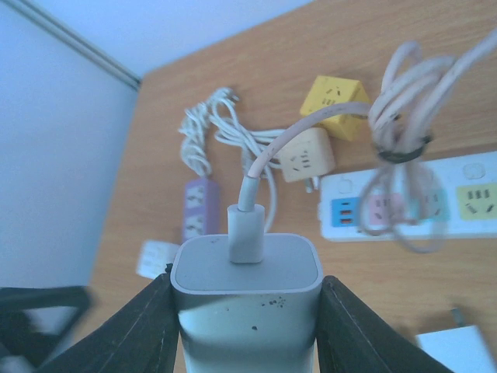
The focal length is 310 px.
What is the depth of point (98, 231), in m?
0.713
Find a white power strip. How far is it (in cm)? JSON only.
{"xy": [464, 200], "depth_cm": 28.9}
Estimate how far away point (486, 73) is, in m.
0.341
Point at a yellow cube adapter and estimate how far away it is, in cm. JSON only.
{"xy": [328, 91], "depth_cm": 38.2}
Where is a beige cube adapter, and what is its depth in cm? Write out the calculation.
Location: (306, 158)
Opposite edges: (280, 160), (331, 147)
Span in pixels = √((331 − 280)² + (160 − 147)²) = 53 px
True span ≈ 6.5 cm
Depth = focal length × true span / span in pixels = 310 × 6.5 / 53 = 38.0 cm
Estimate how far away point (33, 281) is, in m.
0.601
